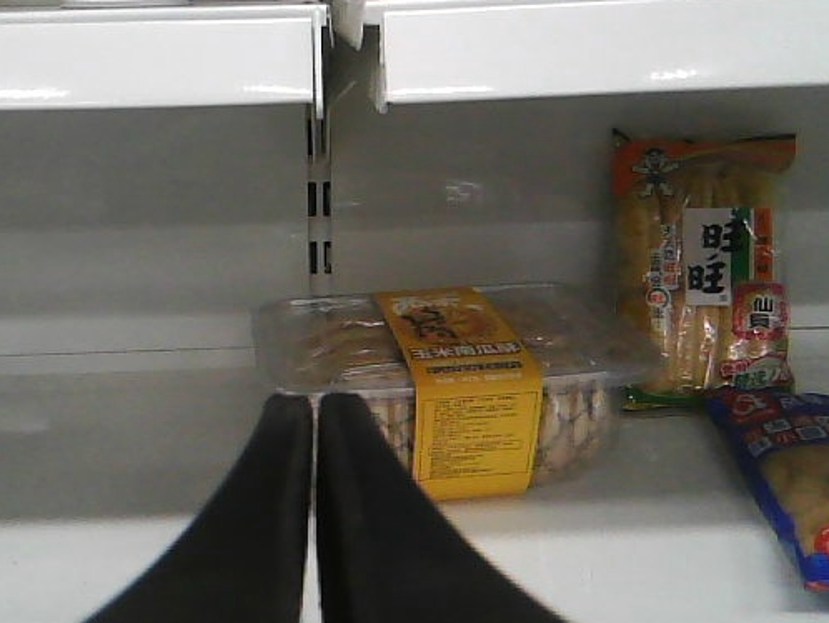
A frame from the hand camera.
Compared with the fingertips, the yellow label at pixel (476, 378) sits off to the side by 92 millimetres to the right.
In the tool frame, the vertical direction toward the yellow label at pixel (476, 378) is down.
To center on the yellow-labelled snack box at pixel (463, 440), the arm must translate right.
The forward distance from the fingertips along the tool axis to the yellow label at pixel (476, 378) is 298 millimetres.
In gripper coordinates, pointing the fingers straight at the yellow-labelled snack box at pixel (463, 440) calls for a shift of 87 millimetres to the right and 200 millimetres down.
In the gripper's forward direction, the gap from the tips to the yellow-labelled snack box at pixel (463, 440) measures 297 millimetres.
